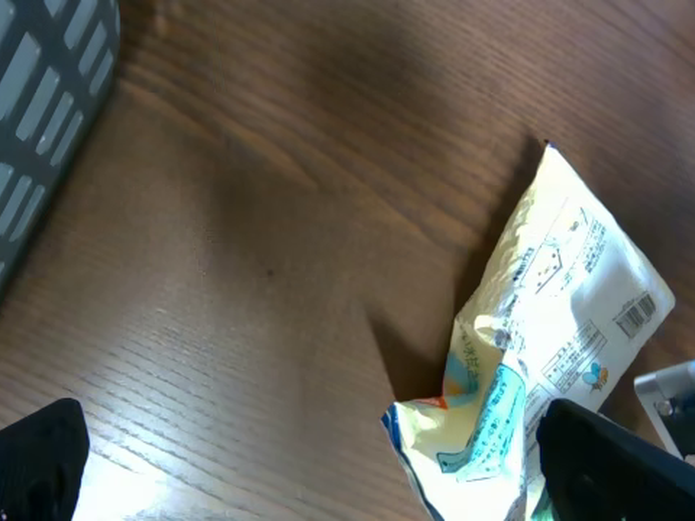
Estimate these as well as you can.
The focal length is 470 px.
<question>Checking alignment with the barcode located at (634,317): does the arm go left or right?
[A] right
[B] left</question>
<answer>[A]</answer>
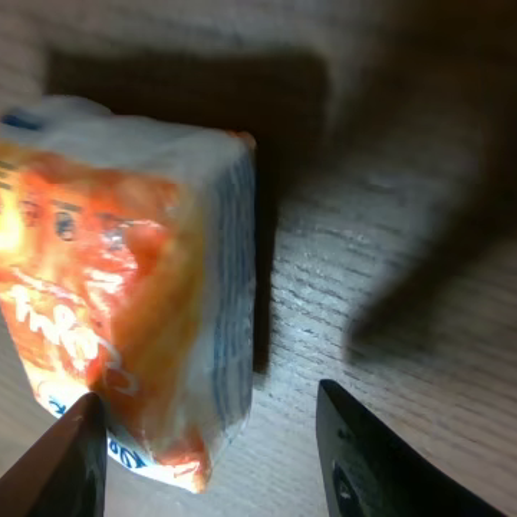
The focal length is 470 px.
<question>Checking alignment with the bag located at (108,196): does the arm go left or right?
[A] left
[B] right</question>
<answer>[A]</answer>
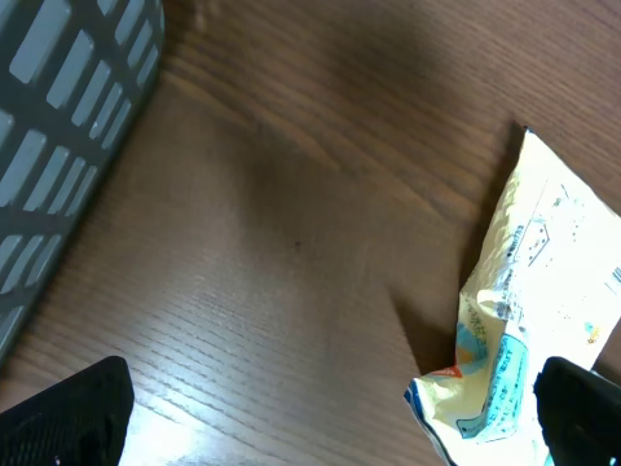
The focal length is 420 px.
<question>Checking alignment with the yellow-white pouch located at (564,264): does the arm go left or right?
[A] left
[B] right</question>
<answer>[B]</answer>
